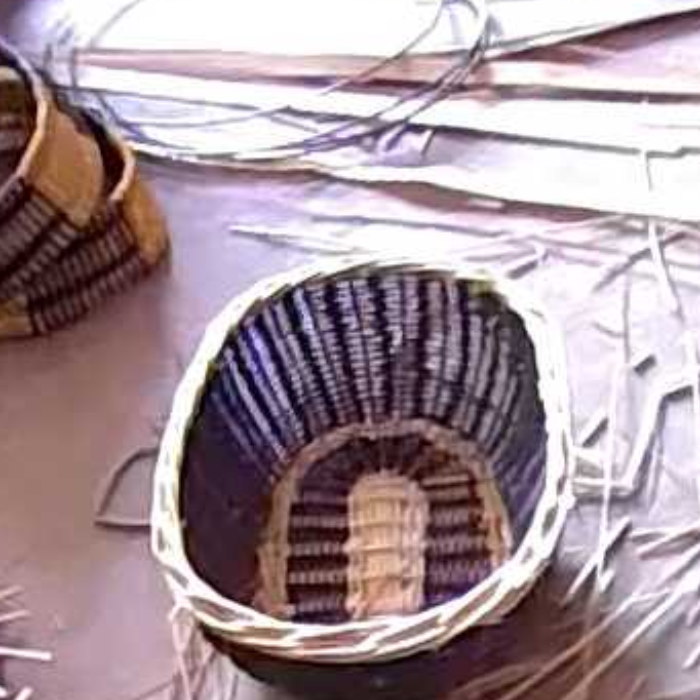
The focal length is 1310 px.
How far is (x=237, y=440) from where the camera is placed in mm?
1154

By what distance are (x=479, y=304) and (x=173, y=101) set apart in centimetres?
75.4

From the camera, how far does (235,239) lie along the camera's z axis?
5.012 feet

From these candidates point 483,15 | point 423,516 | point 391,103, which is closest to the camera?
point 423,516

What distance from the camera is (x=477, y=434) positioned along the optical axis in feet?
3.992

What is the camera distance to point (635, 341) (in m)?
1.319

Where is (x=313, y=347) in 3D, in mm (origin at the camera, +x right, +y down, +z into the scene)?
(-34, -2, 1208)

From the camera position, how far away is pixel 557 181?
1551mm

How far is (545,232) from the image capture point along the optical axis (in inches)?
57.78

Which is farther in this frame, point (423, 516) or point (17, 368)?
point (17, 368)

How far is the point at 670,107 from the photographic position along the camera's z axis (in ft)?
5.307

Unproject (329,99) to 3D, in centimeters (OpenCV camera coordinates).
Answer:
(-2.7, -32.7, 170.3)

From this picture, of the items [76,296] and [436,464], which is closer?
[436,464]

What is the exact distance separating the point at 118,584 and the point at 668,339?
0.583 meters

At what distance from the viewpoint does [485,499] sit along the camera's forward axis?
1.161 meters

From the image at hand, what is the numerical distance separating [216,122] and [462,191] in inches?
14.35

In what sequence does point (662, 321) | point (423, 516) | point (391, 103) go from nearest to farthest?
point (423, 516), point (662, 321), point (391, 103)

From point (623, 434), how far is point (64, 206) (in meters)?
0.623

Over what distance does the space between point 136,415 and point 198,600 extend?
0.449 m

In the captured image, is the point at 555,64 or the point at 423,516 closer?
the point at 423,516

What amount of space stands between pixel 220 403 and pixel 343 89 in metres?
0.691

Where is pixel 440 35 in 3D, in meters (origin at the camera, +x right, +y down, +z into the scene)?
(0.130, -0.453, 1.877)

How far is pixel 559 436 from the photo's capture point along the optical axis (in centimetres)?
100.5
